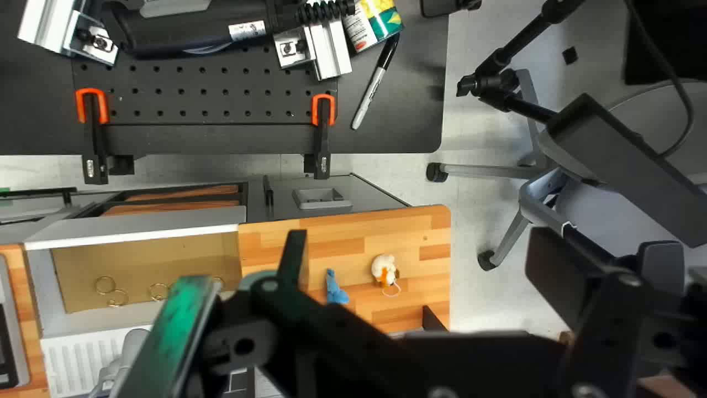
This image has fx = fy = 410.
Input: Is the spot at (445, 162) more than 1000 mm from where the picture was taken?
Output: yes
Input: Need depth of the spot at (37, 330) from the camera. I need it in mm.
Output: 655 mm
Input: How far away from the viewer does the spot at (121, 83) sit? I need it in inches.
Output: 18.4 in
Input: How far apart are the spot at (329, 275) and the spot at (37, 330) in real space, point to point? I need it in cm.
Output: 47.8 cm
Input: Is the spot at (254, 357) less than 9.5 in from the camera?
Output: yes
